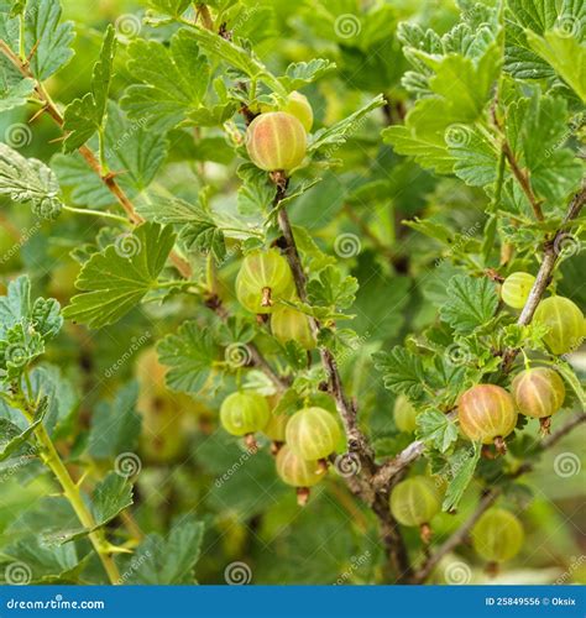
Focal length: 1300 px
real distance the gooseberry seen at (263, 281) to the green leaf seen at (93, 100) = 6.5 centimetres
breadth of the gooseberry seen at (263, 281) = 1.7 centimetres
the green leaf seen at (93, 100) overall length = 3.4 centimetres
depth reading for the green stem seen at (69, 488) = 36.6 centimetres
width of the green stem seen at (69, 488) = 0.4 centimetres
viewer distance to the gooseberry seen at (263, 281) = 33.6 centimetres
the green leaf seen at (93, 100) camera distance = 33.9 centimetres
